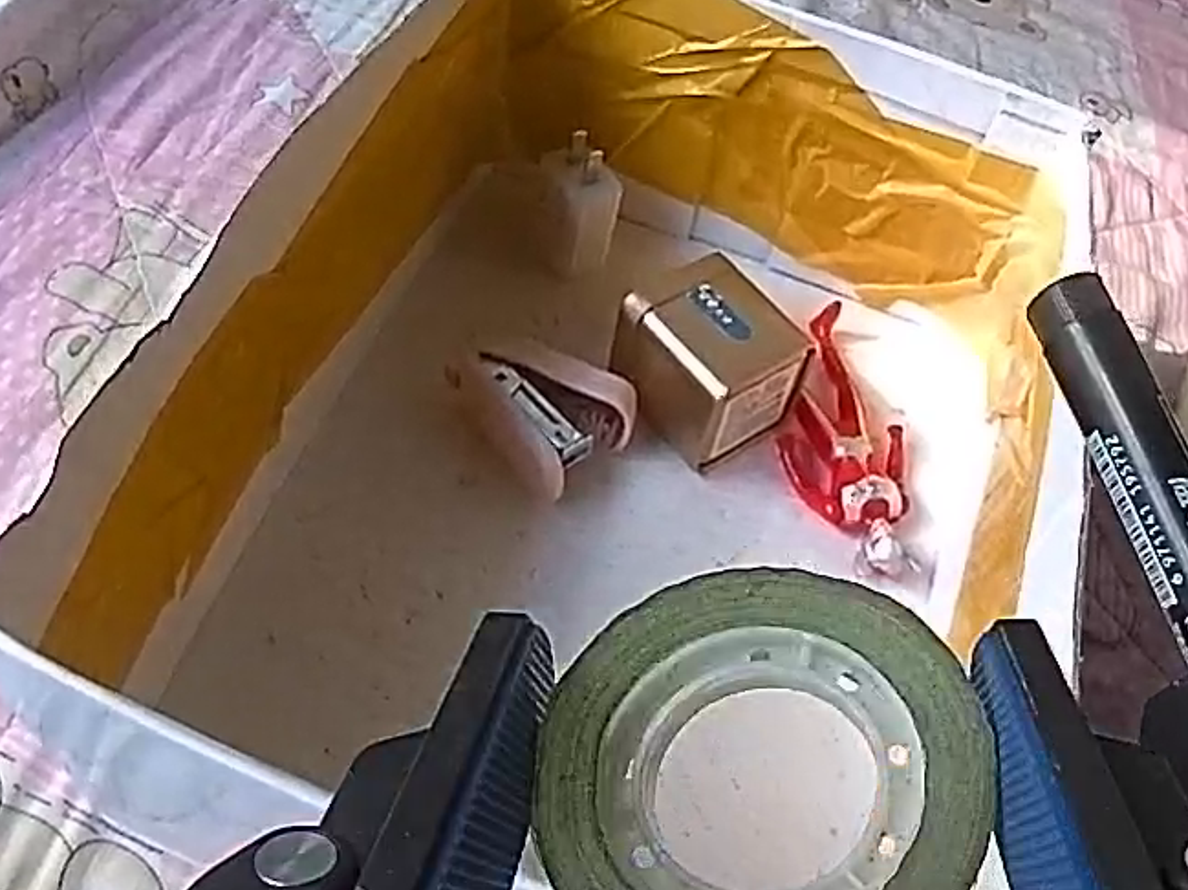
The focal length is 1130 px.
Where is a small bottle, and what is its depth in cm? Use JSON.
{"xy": [581, 189], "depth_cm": 41.6}
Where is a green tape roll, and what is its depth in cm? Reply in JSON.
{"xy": [723, 634], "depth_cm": 11.8}
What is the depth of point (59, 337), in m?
0.36
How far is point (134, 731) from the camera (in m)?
0.18
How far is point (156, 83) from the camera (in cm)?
46.1
